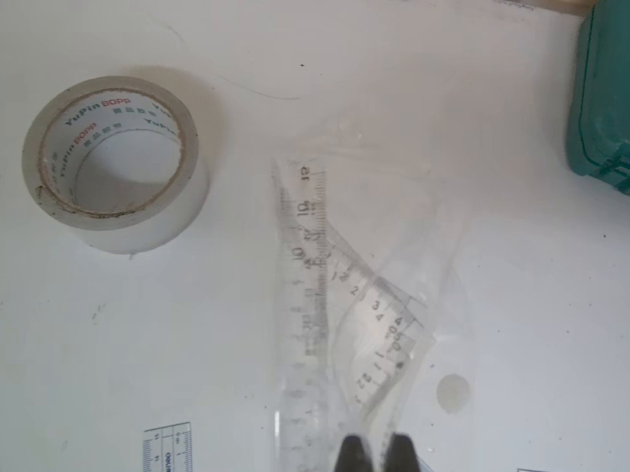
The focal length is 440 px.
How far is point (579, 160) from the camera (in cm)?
37.2
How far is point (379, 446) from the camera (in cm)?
28.1
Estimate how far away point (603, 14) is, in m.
0.402
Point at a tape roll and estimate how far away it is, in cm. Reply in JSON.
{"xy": [126, 190], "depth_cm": 30.1}
